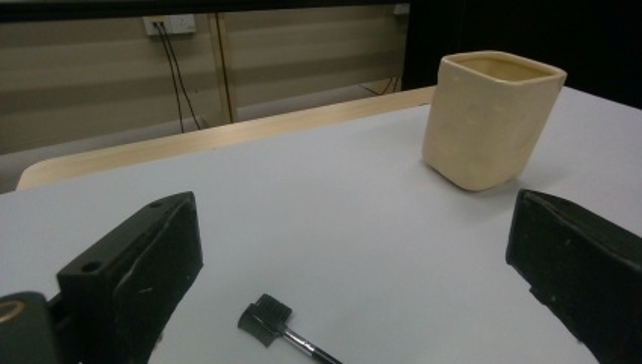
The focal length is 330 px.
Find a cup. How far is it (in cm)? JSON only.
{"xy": [498, 87], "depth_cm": 25.0}
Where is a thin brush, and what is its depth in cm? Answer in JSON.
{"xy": [264, 317], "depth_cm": 19.8}
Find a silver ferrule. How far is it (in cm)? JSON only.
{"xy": [291, 335], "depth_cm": 19.3}
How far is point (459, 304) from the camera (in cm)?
21.4
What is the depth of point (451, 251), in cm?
25.2
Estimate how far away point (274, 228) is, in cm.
26.8
